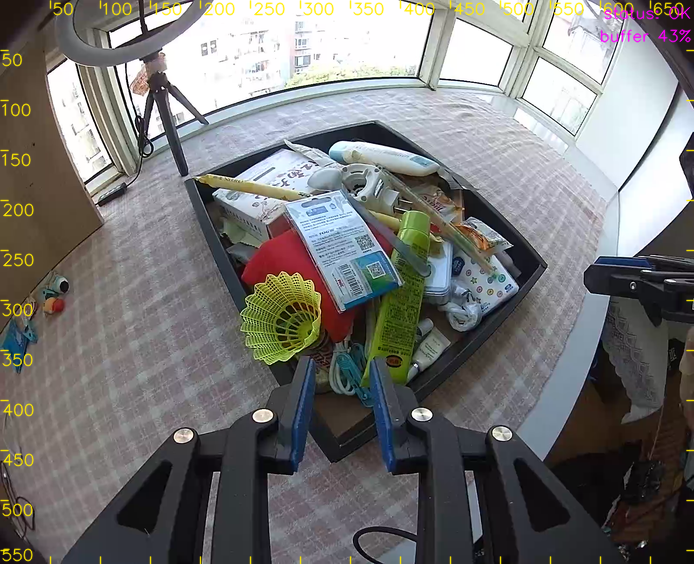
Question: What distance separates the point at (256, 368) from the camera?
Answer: It's 8.9 inches away.

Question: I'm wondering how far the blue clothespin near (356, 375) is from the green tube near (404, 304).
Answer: Roughly 2.7 inches in a straight line.

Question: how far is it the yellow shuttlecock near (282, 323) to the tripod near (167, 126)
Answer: My estimate is 14.6 inches.

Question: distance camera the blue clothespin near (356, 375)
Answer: The camera is 7.9 inches from the blue clothespin near (356, 375).

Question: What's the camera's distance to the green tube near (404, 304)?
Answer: About 8.4 inches.

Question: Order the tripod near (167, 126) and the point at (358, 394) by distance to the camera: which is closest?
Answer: Closer: the point at (358, 394)

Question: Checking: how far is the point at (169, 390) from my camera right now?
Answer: Looks like 8.0 inches.

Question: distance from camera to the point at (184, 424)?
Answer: It's 7.6 inches away.

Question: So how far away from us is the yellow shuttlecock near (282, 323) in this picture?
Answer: It's 7.7 inches away.

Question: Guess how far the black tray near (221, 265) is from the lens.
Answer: Maybe 8.6 inches.

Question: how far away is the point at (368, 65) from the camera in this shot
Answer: Roughly 21.0 inches.

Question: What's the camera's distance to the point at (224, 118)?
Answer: The point at (224, 118) sits about 16.6 inches away.

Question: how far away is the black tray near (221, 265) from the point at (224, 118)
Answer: About 16.4 inches.

